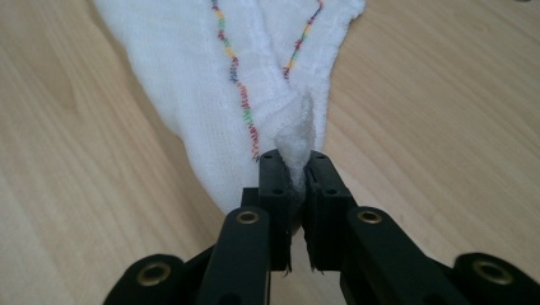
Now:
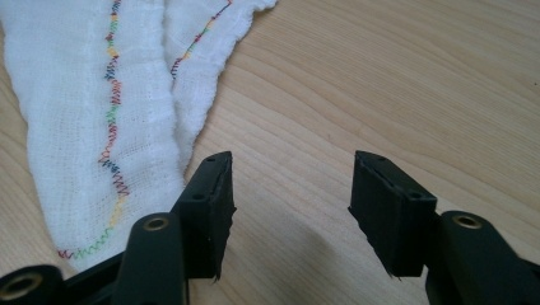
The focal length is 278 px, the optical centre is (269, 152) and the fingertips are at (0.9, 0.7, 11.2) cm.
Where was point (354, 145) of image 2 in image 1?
[426, 234]
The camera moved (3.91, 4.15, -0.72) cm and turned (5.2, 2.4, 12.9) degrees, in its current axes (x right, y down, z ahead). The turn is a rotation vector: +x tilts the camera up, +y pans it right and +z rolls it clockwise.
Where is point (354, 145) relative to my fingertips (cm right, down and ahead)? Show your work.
In image 1: (426, 234)
Lens distortion: small
Corrected for the turn = (426, 234) rotated by (-5.2, -2.4, -12.9) degrees = (432, 223)
Shift in x = 432 - 354 = 78 px
Pixels from centre = 432 - 269 = 163 px
Depth = (focal length · move right - pixels from centre · move ahead) / shift = (278 · 3.91 - 163 · (-0.72)) / 78 = (1086.98 - (-117.36)) / 78 = 1204.34 / 78 = 15.4 cm
Right of the camera = (x - centre x) · depth / focal length = (354 - 269) · 15.4 / 278 = 4.7 cm
Down from the camera = (y - centre y) · depth / focal length = (145 - 152) · 15.4 / 278 = -0.4 cm
From the fingertips = (right, down, depth) - fingertips = (4.7, -0.4, 15.4) - (0.9, 0.7, 11.2) = (3.8, -1.1, 4.2) cm
Between the fingers? no
